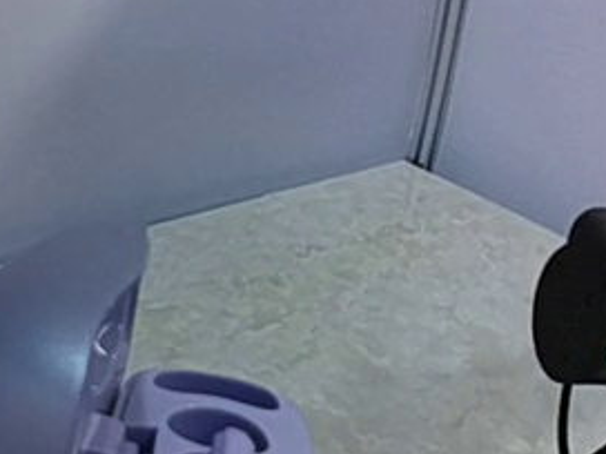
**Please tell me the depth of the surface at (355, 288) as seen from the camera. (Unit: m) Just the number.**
0.692

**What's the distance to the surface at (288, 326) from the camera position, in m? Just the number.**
0.620

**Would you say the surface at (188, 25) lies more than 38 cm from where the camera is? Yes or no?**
yes

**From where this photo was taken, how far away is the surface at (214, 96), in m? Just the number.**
0.756

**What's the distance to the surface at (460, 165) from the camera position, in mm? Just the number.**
1061

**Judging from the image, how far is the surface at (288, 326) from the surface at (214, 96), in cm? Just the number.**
26.4

